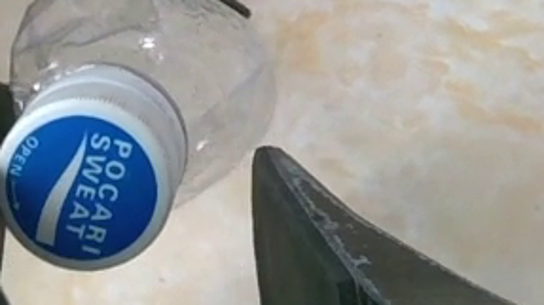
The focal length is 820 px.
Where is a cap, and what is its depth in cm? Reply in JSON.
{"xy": [93, 148], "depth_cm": 12.8}
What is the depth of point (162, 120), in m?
0.138
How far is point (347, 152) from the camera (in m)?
0.399
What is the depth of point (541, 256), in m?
0.334
